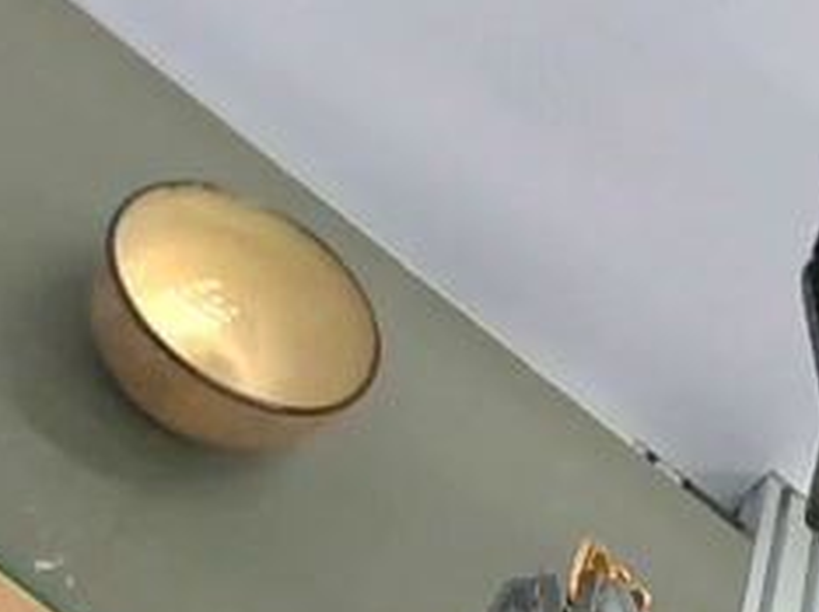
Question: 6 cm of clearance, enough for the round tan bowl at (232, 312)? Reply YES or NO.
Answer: NO

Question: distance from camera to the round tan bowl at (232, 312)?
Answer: It's 64.4 cm away.

